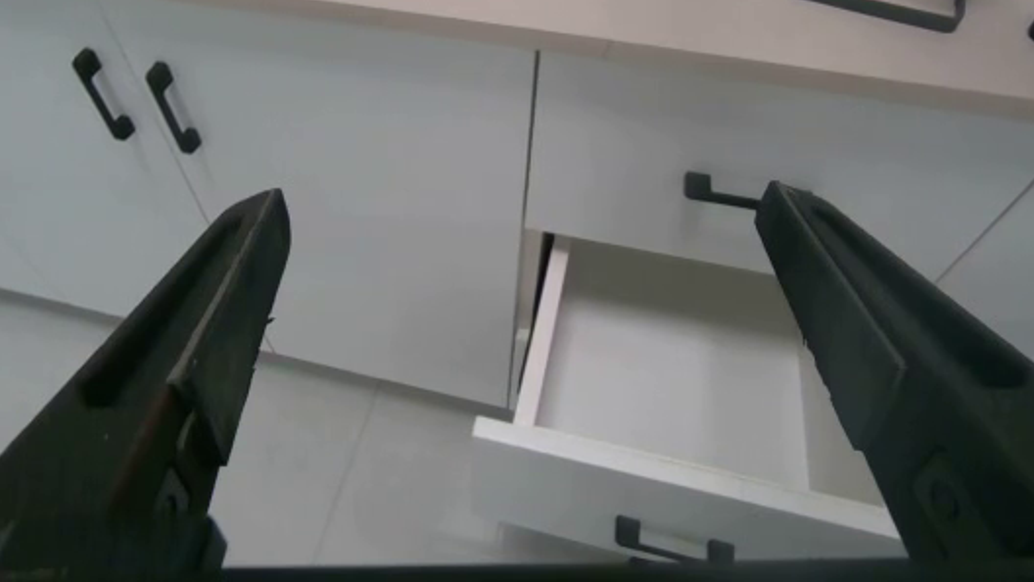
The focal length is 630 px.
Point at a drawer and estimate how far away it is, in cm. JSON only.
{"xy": [923, 171], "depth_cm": 42.9}
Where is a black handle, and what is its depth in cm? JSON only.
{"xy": [87, 65], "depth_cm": 53.5}
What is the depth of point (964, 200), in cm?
43.8
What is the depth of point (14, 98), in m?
0.618
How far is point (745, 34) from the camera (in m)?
0.402
